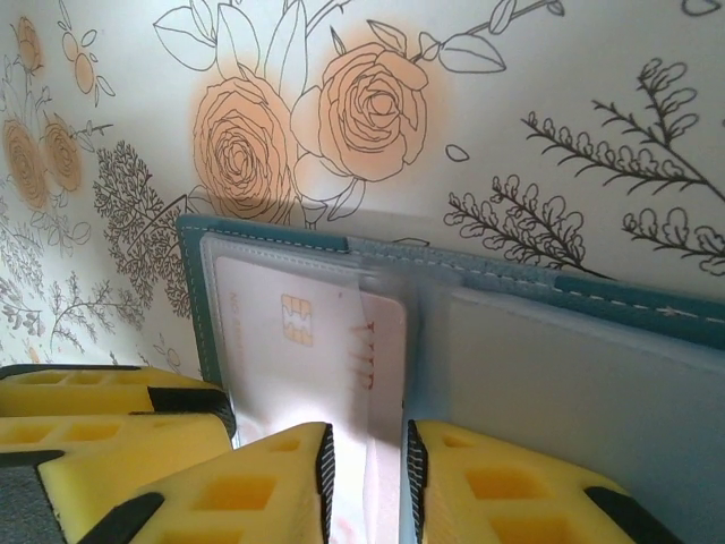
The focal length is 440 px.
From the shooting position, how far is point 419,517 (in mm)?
81

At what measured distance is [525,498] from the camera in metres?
0.068

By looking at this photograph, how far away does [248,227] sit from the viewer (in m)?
0.118

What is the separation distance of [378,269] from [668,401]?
0.168ft

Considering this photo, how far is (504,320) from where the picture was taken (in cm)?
7.6

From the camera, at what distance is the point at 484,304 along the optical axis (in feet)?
0.255

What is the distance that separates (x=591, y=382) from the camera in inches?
2.72

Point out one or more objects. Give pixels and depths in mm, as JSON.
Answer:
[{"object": "card holder", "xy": [633, 300], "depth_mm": 69}, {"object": "chip card", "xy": [282, 340], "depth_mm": 105}]

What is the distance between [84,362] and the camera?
0.742 feet

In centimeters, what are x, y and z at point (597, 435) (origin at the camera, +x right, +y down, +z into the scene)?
(3.7, 2.6, 7.0)

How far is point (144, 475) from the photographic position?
9.2 cm

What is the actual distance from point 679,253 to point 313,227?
72 millimetres

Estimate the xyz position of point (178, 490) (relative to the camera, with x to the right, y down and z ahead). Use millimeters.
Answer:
(-27, 32, 64)

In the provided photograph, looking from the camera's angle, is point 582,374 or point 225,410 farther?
point 225,410

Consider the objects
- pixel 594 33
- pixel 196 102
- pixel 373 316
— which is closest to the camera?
pixel 594 33

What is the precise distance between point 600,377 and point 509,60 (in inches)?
2.05

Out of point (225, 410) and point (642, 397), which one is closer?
point (642, 397)

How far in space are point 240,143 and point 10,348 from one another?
0.300m
